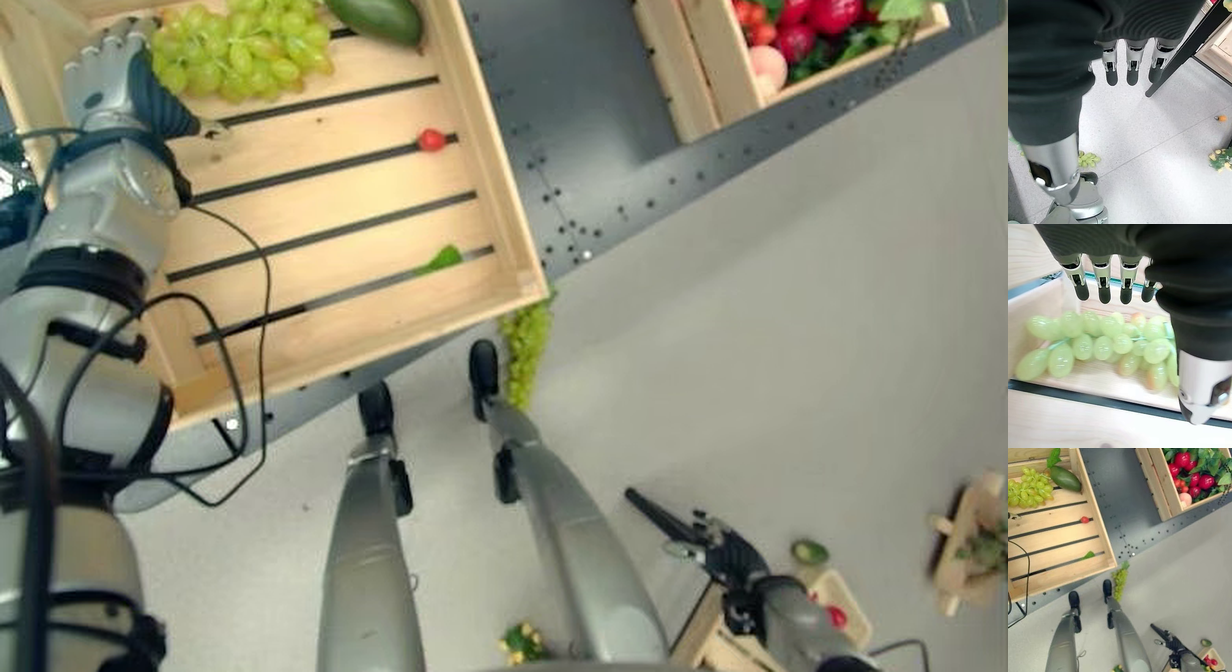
[request] Can you tell how far pixel column 1129, row 294 is from the camera? No need to be exact.
[reply] Approx. 6in.
[request] Which one's further back, pixel column 1206, row 280 or pixel column 1074, row 246?
[reply] Pixel column 1074, row 246.
[request] Give the 3D distance separating pixel column 1206, row 280 and pixel column 1217, row 395. No need to be exact.
[reply] Approx. 2in.
